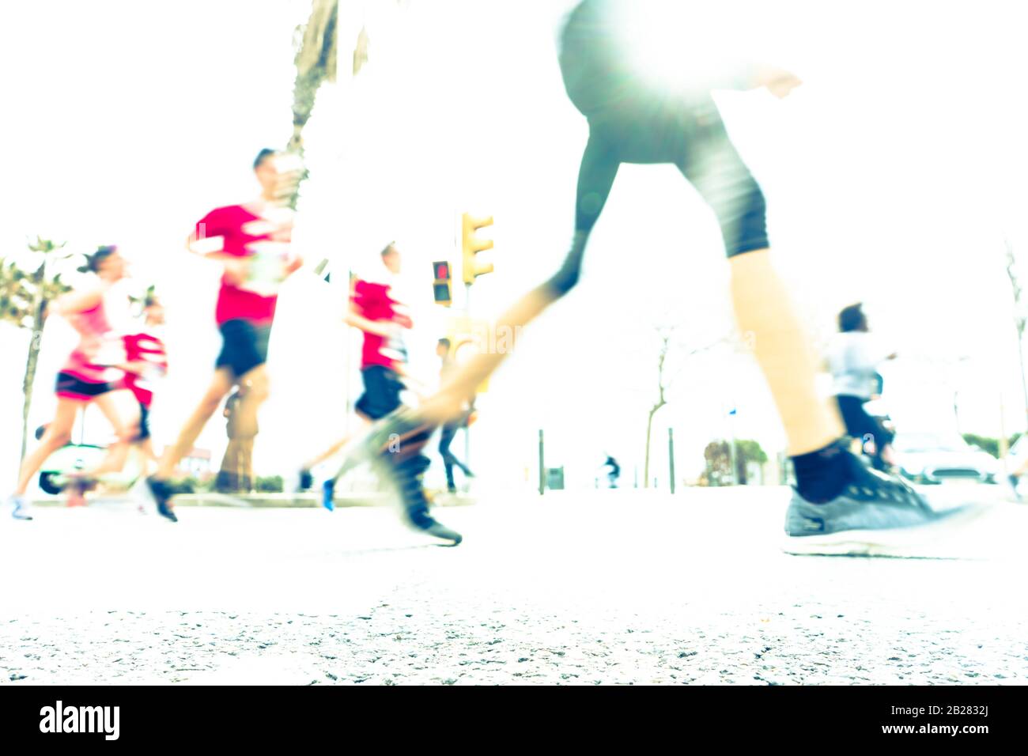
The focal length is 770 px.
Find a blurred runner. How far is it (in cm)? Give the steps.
Position in the image: (242, 304)
Edges: (174, 519), (281, 153)
Size in the image = √((281 − 174)² + (519 − 153)²) = 381 px
Real size ≈ 170.0 cm
Distance = focal length × real size ÷ size in the image = 770 × 170.0 ÷ 381 = 343.6 cm
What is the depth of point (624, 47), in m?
3.34
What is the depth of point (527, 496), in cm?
335.9
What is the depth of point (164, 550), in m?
3.83
